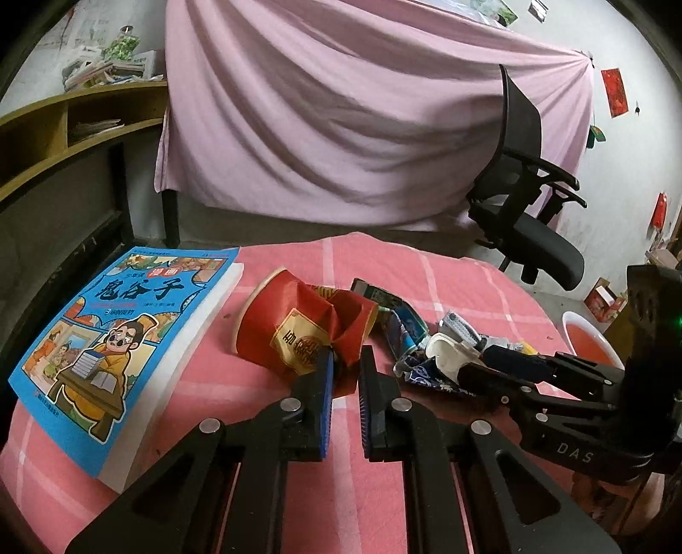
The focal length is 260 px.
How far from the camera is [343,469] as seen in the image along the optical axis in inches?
4.17

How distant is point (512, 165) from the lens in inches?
21.75

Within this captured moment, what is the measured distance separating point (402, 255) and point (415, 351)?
0.140 meters

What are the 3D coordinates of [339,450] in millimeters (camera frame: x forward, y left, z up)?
(114, 2, -82)

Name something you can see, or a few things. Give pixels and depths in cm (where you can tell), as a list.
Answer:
- crushed red paper cup (299, 337): 12.6 cm
- red liner (590, 341)
- pink checked tablecloth (426, 273): 26.1 cm
- black office chair (529, 213)
- blue comic book (111, 341)

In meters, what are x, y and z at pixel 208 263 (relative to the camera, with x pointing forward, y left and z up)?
(0.195, 0.110, 0.020)

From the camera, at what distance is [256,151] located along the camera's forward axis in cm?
75.2

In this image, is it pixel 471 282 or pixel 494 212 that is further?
pixel 494 212

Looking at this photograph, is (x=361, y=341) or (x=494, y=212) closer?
(x=361, y=341)

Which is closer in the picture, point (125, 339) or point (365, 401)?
point (365, 401)

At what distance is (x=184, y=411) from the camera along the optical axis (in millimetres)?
110

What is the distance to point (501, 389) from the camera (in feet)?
0.400

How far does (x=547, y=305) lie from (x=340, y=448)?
184.6cm

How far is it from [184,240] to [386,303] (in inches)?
44.50

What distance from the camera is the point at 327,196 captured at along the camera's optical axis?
0.896 m

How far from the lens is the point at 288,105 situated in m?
0.677

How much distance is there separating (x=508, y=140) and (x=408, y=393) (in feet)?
2.520

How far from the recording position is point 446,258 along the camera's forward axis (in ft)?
0.993
